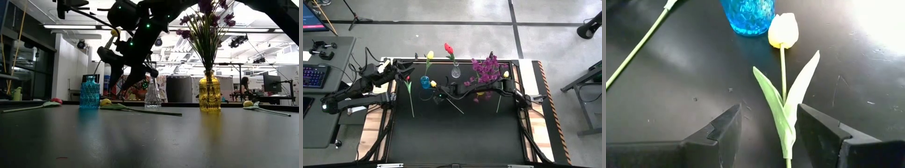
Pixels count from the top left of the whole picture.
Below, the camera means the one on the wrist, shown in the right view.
the yellow tulip located at <783, 30> camera distance:
16.5 centimetres.
vertical error from the gripper axis to the yellow tulip located at <783, 30>, wrist view:
Up: 5.2 centimetres.
the yellow tulip located at <783, 30> lateral offset from jaws:
Right: 1.7 centimetres.
